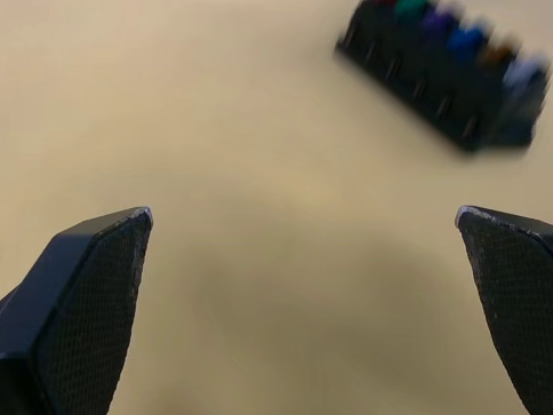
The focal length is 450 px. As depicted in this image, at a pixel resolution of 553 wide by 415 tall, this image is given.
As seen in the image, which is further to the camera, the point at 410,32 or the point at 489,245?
the point at 410,32

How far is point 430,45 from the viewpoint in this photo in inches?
7.29

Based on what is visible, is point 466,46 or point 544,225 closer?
point 544,225

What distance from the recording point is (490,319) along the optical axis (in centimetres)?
9.2

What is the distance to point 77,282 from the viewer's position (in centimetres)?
6.4

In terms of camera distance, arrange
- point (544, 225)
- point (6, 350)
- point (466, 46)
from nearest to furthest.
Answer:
point (6, 350)
point (544, 225)
point (466, 46)

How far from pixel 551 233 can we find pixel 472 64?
0.118m

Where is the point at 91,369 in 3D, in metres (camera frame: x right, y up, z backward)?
(-0.029, -0.025, -0.069)

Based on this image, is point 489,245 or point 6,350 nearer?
point 6,350

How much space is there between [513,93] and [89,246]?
0.160 metres

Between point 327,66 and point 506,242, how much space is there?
0.513ft

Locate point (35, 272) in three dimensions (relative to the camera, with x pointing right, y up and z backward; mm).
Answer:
(-36, -10, -66)

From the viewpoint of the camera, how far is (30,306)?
0.197 ft

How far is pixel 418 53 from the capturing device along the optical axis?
0.189 metres

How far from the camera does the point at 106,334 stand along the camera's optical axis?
0.075 m

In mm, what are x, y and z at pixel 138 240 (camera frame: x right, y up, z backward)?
(-29, -7, -94)

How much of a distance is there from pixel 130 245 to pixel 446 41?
0.513 feet

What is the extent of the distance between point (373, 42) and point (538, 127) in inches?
3.19

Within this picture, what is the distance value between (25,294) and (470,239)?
0.087 metres

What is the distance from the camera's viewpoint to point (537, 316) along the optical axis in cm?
7.5

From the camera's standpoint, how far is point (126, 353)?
8.6 centimetres

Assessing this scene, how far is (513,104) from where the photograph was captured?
0.562 ft

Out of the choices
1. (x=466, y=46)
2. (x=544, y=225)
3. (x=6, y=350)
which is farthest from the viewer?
(x=466, y=46)
